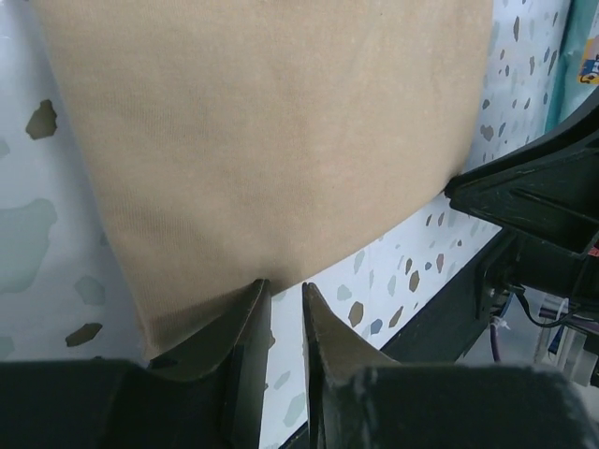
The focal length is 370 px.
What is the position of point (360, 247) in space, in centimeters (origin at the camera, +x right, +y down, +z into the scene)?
(2.8, 1.0, 18.6)

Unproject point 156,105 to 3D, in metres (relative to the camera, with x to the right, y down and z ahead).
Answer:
(-0.041, -0.034, 0.101)

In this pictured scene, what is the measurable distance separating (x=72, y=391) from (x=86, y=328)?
0.318ft

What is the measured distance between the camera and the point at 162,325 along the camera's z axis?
0.391 feet

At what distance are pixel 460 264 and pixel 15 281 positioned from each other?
326mm

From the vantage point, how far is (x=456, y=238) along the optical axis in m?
0.314

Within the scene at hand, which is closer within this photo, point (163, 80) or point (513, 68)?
point (163, 80)

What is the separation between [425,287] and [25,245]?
26.5 centimetres

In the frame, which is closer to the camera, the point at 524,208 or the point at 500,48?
the point at 524,208

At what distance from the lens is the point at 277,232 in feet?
0.471

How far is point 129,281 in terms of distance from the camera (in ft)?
0.356

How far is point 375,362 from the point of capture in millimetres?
73

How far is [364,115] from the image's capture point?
0.535 feet

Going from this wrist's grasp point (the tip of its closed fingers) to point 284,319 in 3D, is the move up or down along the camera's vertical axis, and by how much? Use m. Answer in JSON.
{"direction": "down", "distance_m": 0.021}

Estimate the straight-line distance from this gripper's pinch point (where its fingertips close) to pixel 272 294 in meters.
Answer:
0.008

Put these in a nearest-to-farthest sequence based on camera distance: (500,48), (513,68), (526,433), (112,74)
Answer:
(526,433)
(112,74)
(500,48)
(513,68)

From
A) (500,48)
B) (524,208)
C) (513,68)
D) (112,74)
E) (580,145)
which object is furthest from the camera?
(513,68)

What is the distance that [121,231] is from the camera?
10.3 cm

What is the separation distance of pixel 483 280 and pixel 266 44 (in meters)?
0.335

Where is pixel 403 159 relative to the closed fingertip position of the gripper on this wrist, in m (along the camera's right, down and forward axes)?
(0.061, -0.061, 0.047)

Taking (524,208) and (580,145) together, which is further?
(524,208)

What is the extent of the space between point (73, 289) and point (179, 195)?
1.65 inches

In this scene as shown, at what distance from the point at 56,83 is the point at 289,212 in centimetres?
8.4

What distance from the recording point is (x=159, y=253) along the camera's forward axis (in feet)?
0.365

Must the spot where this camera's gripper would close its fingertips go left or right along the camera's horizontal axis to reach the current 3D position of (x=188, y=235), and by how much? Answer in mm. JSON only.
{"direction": "left", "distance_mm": 29}

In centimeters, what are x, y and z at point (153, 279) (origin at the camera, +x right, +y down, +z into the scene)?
(-4.7, 1.6, 11.2)

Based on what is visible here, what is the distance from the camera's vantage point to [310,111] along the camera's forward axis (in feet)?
0.455
